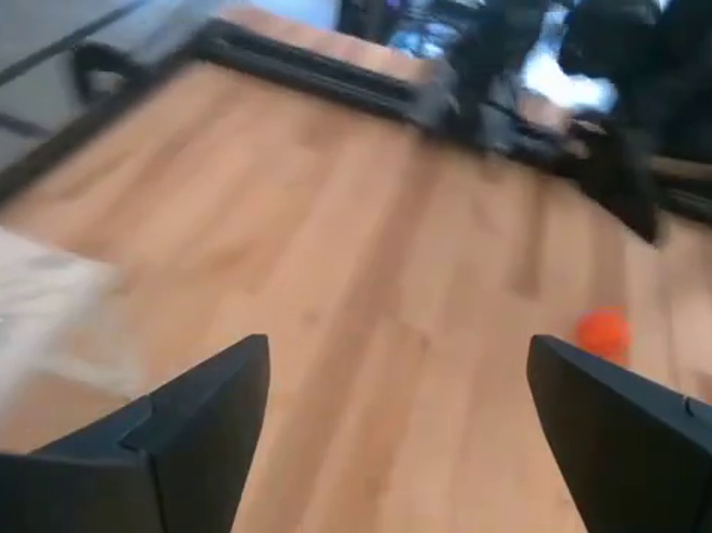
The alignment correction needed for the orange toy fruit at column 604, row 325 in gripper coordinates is 0.209 m to the right and 0.140 m down.
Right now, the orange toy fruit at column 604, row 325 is 0.393 m from the gripper tips.
